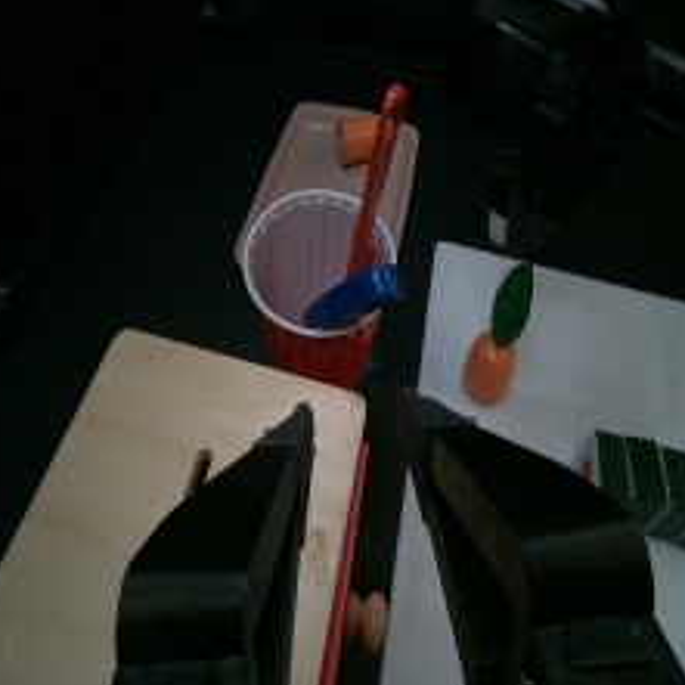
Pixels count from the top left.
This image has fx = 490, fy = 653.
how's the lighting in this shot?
It's dim, with the background falling off to nearly black.

The red cup at pixel x=308, y=277 or the pinkish plate at pixel x=302, y=159, farther from camera?
the pinkish plate

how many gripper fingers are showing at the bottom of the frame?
Two gripper fingers are showing.

What distance is there between the pinkish plate at pixel x=302, y=159 and the red cup at pixel x=308, y=277? Roughly is fine.
8 in

What's the camera's distance to the white mat at pixel x=618, y=361? Roughly is fine.
16 in

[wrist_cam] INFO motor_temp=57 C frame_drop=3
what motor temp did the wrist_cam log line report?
It reported a motor temp of 57 C.

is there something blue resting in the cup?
Yes, a blue object is sticking up at the cup's rim.

